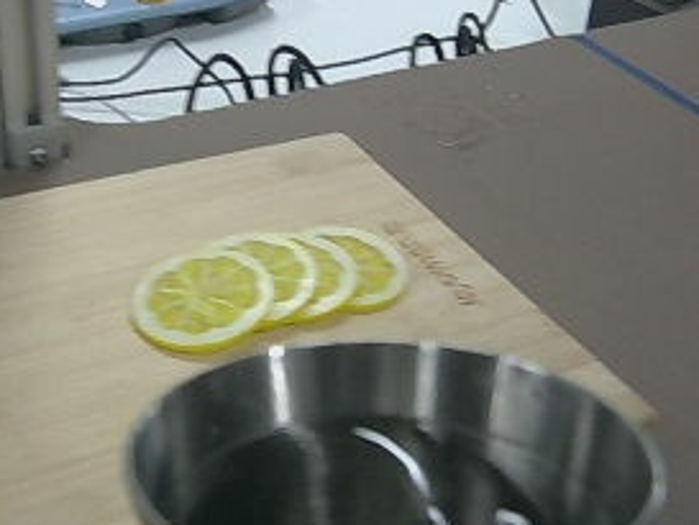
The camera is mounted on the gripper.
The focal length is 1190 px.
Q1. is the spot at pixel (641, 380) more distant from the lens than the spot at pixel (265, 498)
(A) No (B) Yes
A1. (B) Yes

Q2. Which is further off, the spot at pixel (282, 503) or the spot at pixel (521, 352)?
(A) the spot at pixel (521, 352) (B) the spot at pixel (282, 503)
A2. (A) the spot at pixel (521, 352)

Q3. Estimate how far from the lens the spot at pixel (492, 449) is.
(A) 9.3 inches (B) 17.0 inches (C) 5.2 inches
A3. (C) 5.2 inches

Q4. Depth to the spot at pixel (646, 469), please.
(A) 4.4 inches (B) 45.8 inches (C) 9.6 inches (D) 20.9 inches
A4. (A) 4.4 inches

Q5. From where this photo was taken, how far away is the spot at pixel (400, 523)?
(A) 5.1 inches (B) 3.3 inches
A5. (A) 5.1 inches

